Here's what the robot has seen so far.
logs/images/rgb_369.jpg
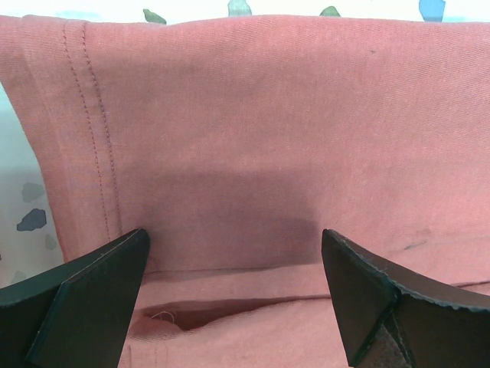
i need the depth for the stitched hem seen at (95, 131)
around 0.12 m

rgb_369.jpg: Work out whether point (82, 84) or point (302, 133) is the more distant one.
point (302, 133)

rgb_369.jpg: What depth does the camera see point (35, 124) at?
around 0.12 m

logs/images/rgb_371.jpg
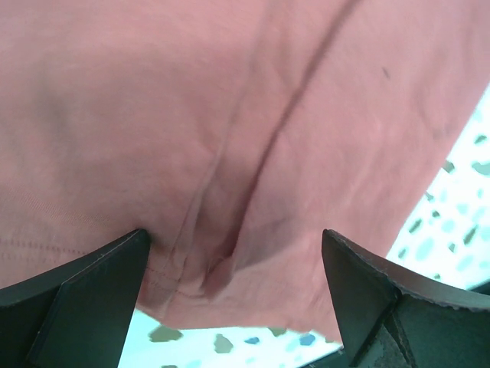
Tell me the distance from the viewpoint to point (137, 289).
around 0.13 m

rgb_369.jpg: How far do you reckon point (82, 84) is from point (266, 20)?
around 0.08 m

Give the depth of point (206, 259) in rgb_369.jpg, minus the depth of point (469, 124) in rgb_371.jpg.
-0.04 m

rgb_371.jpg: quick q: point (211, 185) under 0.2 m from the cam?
yep

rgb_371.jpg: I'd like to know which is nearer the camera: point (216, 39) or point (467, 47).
point (216, 39)

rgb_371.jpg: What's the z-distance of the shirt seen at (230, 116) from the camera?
around 0.14 m

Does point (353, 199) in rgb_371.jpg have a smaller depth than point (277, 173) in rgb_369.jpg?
nope

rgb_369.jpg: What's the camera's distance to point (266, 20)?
around 0.12 m

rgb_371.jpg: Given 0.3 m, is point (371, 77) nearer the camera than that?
yep

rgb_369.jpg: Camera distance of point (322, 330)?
around 0.19 m

